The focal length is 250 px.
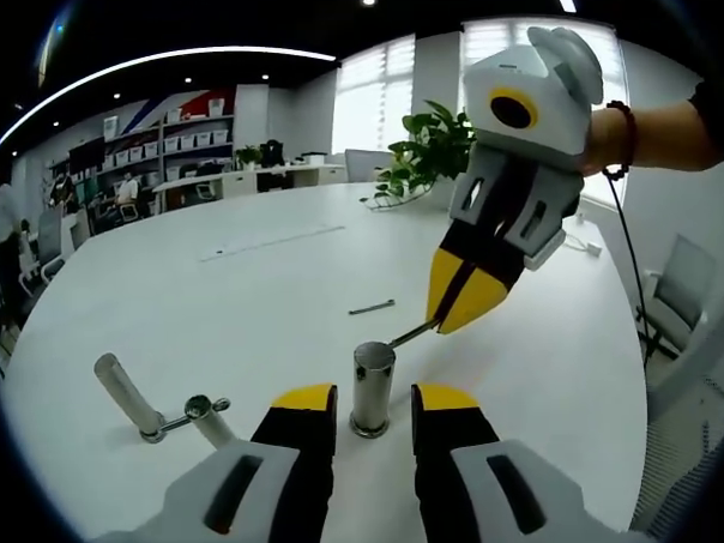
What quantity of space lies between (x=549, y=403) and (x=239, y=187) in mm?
3036

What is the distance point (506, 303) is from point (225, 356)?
309 millimetres

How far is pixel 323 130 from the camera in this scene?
432.4 cm

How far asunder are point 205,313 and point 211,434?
0.186 metres

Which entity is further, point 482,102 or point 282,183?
point 282,183

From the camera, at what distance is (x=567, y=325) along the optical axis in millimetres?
231

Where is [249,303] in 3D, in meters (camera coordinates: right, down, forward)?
(-0.122, 0.035, 0.256)

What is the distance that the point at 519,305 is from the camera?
273 millimetres

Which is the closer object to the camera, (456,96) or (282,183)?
(456,96)

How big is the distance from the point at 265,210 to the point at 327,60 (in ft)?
14.586

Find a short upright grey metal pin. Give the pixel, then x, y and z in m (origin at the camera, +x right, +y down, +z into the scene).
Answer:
[374,388], at (0.006, 0.056, 0.112)

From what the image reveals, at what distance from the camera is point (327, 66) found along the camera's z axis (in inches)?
146.45

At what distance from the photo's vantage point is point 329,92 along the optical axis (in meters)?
3.941

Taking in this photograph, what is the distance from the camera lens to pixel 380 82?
3.000 metres

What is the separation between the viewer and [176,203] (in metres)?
3.661

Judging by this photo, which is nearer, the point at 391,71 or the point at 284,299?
the point at 284,299

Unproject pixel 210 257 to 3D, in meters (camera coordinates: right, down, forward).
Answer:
(-0.248, -0.024, 0.362)

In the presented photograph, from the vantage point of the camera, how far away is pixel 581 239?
25.83 inches
